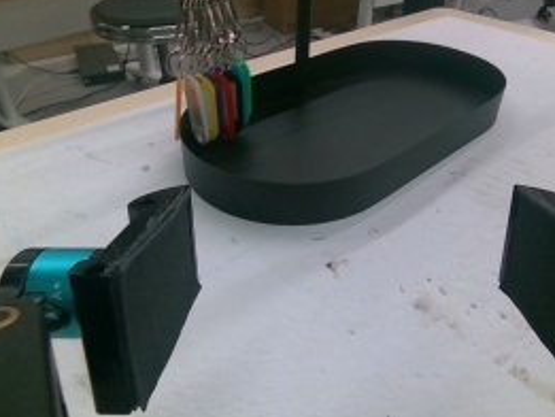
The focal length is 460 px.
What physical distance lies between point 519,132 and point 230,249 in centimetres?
26.1

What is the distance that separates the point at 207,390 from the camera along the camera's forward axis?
0.628 ft

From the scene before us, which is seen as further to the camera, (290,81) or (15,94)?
(15,94)

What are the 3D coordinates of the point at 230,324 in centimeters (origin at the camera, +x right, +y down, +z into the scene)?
(-2.2, 5.4, 21.8)

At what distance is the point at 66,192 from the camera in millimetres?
307

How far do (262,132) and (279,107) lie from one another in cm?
4.6

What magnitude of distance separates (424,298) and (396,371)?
46mm

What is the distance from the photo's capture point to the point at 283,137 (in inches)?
14.11

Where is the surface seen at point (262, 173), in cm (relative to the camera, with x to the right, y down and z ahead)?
(-1.0, -2.4, 31.7)

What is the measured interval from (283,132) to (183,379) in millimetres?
216

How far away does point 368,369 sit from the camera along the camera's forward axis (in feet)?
0.644

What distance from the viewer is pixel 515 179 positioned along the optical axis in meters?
0.310

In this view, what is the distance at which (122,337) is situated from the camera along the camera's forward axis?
0.242ft

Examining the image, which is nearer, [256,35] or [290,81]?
[290,81]

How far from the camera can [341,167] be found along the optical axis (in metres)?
0.323

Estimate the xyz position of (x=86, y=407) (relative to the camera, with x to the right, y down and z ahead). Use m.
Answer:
(-0.076, 0.079, 0.187)

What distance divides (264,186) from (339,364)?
0.347 ft

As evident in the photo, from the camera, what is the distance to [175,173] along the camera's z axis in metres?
0.322

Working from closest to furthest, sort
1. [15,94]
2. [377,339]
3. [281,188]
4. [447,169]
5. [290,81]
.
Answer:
1. [377,339]
2. [281,188]
3. [447,169]
4. [290,81]
5. [15,94]

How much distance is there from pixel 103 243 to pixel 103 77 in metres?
1.998

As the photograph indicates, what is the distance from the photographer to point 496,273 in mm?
239

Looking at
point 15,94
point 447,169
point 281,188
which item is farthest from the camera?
point 15,94

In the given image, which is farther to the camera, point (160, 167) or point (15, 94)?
point (15, 94)
